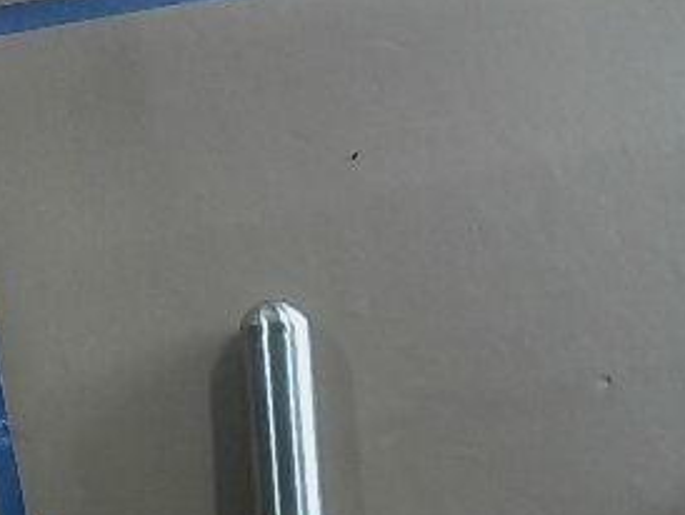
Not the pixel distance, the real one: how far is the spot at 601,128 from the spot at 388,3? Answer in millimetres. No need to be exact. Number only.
85

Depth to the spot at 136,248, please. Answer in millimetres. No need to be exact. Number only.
389

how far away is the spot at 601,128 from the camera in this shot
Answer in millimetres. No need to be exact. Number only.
418

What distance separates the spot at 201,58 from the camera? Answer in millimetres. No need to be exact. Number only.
401

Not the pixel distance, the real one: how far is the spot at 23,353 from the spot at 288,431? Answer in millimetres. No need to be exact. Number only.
92

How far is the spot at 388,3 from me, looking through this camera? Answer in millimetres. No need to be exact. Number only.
413

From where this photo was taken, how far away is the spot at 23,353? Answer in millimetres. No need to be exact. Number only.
379

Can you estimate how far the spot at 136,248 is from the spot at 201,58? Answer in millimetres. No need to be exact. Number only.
69

